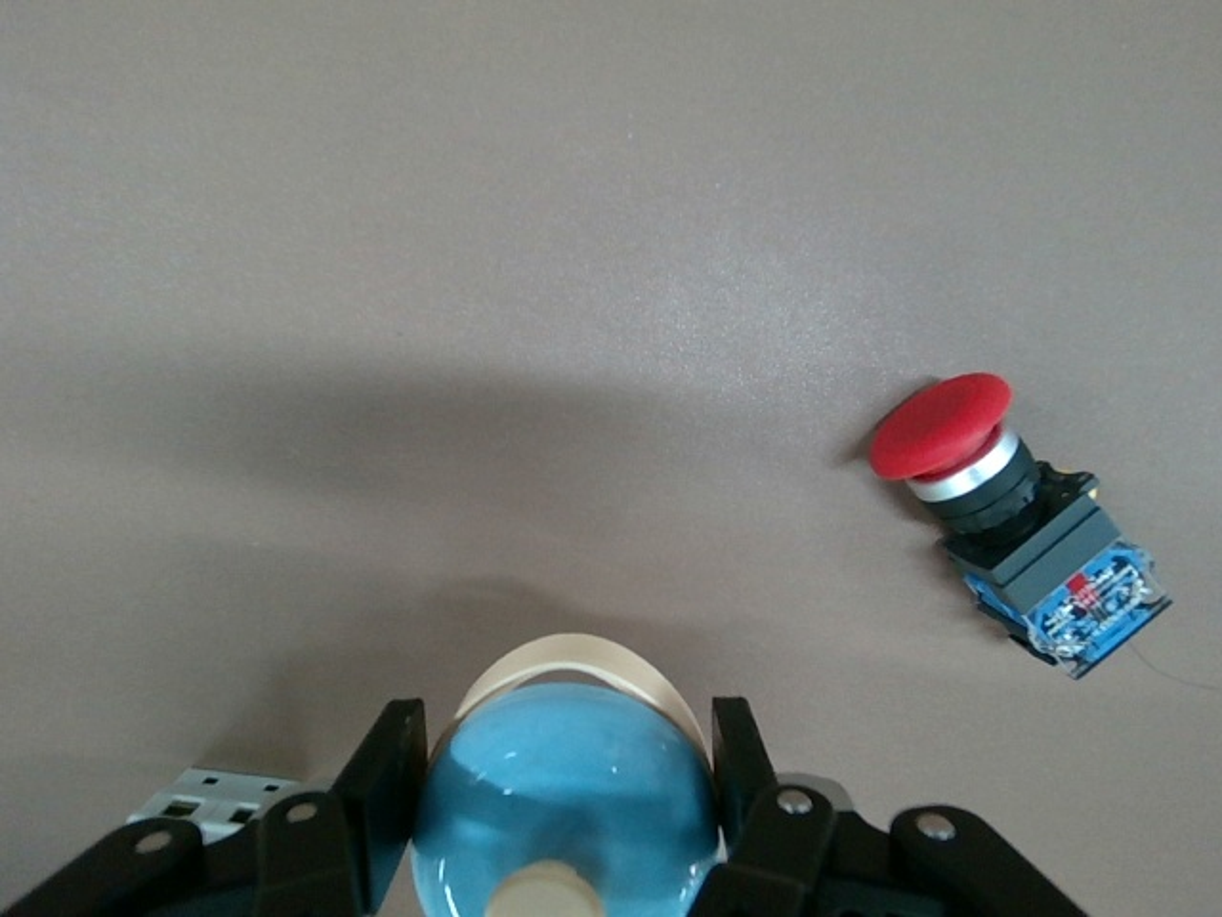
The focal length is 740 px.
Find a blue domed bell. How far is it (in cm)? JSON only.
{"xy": [554, 831], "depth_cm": 12.2}
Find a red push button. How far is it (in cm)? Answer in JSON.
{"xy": [1012, 518], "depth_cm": 18.5}
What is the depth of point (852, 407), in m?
0.208
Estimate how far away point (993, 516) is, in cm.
18.3
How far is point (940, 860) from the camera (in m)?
0.097
